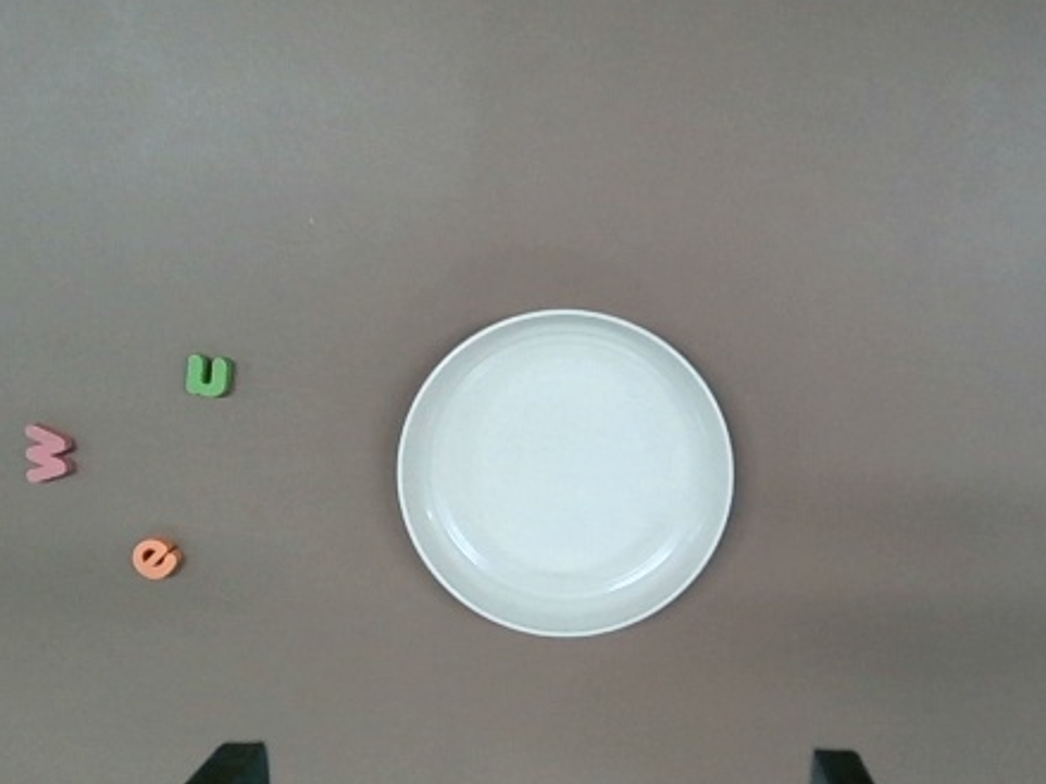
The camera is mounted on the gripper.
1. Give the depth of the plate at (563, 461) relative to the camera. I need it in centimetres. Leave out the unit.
56.4
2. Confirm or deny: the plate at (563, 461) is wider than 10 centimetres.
yep
